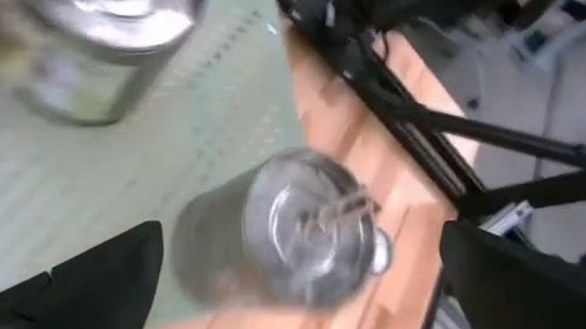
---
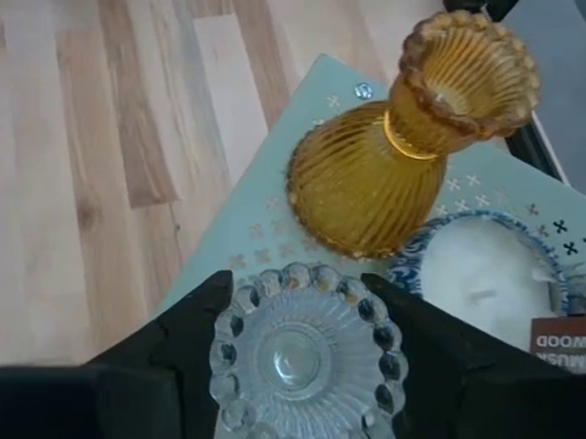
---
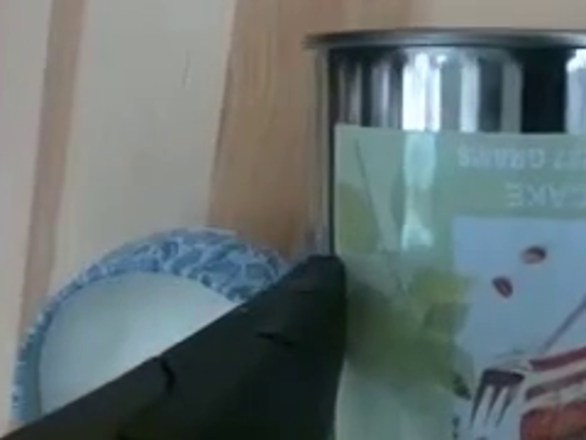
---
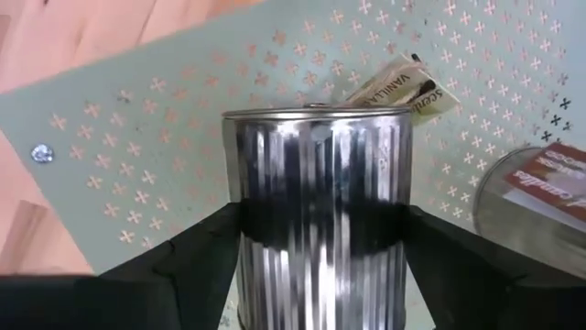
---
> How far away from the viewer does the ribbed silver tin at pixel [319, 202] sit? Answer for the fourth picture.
Roughly 0.087 metres from the viewpoint.
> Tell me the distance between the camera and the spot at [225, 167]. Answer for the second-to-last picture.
It's roughly 0.171 metres from the lens.
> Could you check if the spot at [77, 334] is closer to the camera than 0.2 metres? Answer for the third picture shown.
Yes
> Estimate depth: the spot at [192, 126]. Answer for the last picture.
About 0.137 metres.
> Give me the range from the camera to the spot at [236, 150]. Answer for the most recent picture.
Its depth is about 0.096 metres.
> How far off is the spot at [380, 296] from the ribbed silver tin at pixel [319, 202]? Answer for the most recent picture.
About 0.039 metres, straight-line.
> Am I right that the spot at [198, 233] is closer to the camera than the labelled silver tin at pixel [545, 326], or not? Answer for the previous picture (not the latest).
No
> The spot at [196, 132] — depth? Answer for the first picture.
The spot at [196, 132] sits about 0.284 metres away.
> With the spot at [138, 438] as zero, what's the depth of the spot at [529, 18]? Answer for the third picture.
It's 0.078 metres deeper.
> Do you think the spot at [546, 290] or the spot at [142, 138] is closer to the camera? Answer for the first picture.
Going with the spot at [546, 290].
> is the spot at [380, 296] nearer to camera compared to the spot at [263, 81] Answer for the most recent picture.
Yes
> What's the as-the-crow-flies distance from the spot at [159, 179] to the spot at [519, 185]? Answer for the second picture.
Somewhere around 0.260 metres.
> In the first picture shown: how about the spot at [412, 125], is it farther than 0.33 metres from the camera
Yes
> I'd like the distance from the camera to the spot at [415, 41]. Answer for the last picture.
It's roughly 0.142 metres from the lens.
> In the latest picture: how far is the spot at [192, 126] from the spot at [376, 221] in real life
Around 0.093 metres.
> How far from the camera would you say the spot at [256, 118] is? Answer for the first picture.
Roughly 0.321 metres from the viewpoint.
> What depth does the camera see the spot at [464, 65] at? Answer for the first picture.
I'd say 2.154 metres.
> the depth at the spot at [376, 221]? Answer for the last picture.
The spot at [376, 221] sits about 0.092 metres away.
